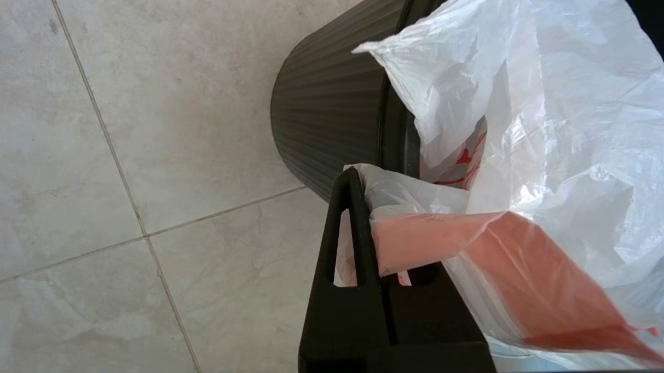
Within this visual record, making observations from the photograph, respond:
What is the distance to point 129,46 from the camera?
31.6cm

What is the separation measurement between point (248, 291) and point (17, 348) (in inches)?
8.48

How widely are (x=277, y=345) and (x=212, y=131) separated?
27.2 cm

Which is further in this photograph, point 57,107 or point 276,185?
point 276,185

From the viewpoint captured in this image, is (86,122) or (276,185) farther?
(276,185)

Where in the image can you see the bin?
(329,118)

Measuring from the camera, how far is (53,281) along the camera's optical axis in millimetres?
330

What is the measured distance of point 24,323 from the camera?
1.075 ft

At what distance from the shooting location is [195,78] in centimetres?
34.6

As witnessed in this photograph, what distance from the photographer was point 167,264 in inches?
14.45

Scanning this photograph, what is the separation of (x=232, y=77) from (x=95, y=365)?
326mm

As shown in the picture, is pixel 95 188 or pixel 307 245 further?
pixel 307 245

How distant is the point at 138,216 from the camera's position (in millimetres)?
348

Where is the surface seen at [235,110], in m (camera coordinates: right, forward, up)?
(-0.099, 0.367, 0.078)

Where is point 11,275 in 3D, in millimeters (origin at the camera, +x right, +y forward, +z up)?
(-286, 315, -80)

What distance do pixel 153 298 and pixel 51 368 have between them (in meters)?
0.111

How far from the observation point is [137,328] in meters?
0.369

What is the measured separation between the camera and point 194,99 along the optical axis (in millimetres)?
349
